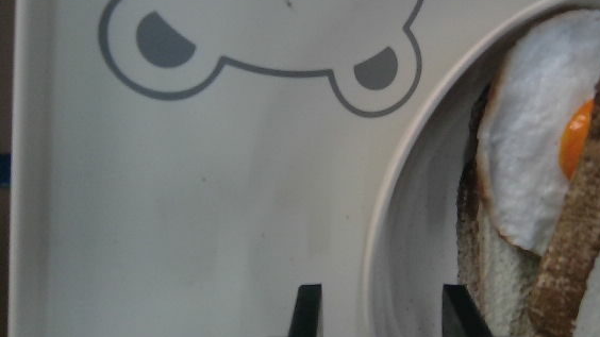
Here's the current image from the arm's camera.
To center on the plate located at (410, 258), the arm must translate right.
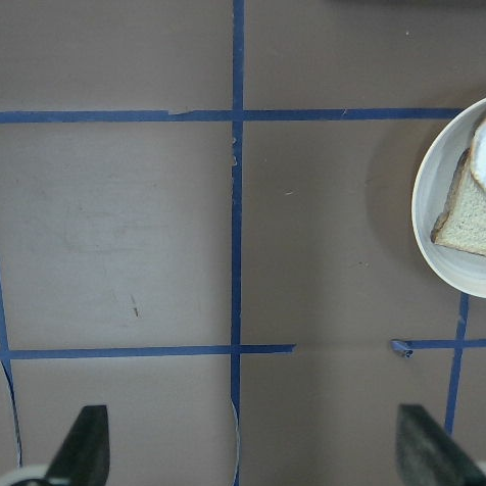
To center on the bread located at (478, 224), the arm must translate right.
